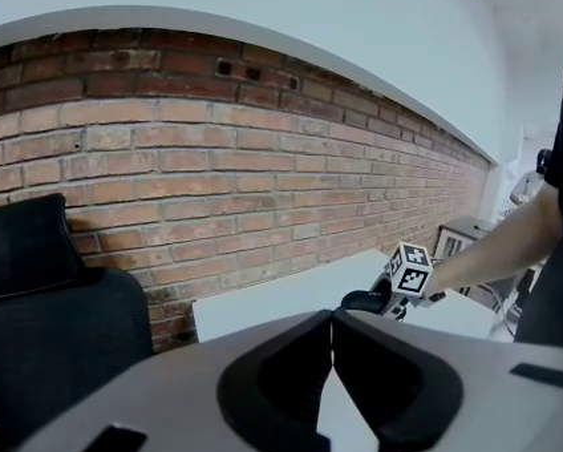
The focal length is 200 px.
Distance from camera: which is greater, the case at pixel 363,301 or the brick wall at pixel 229,180? Answer: The brick wall
How far away from the viewer does point 183,204 sit? Answer: 50.4 cm
How do the table at pixel 276,298 and point 430,277 compare, which is closer to the camera? Answer: Point 430,277
Next, the distance between the brick wall at pixel 229,180 and point 258,231. Answer: 18.0 cm
Say the depth of point 259,205. Answer: 59.5 cm
